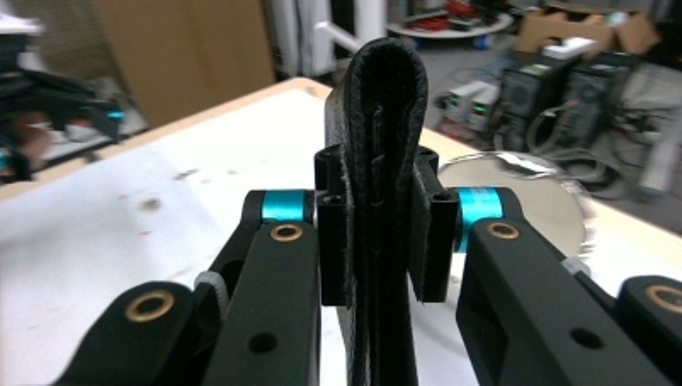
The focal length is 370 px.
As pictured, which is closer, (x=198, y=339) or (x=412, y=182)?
(x=198, y=339)

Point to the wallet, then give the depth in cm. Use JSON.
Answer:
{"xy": [378, 119], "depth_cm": 9.4}

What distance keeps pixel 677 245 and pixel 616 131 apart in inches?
66.41

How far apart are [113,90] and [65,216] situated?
1964mm

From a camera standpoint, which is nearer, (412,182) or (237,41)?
(412,182)

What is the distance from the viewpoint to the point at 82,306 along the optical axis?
14.06 inches

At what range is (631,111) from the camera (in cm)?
172.8

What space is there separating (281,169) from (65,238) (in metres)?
0.273

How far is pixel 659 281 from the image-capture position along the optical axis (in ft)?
0.201

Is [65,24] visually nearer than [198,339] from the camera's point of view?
No

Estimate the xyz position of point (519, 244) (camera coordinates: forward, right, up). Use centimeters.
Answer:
(7.0, 3.4, -1.0)

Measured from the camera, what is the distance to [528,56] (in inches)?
62.09

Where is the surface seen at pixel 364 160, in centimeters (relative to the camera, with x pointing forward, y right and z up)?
(9.3, 0.6, 0.8)

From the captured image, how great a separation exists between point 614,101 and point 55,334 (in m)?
1.970

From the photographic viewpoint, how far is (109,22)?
165.4cm

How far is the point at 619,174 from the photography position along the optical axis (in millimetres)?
1475

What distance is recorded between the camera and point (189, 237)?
1.389 ft

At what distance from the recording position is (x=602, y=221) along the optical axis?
0.397 m
